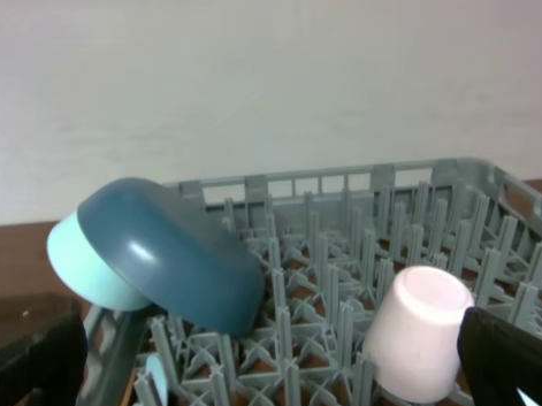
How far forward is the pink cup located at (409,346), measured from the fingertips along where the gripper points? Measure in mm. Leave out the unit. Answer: 132
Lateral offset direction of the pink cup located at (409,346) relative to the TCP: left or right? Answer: right
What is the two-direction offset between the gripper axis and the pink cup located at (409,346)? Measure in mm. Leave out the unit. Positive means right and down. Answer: 101, 134
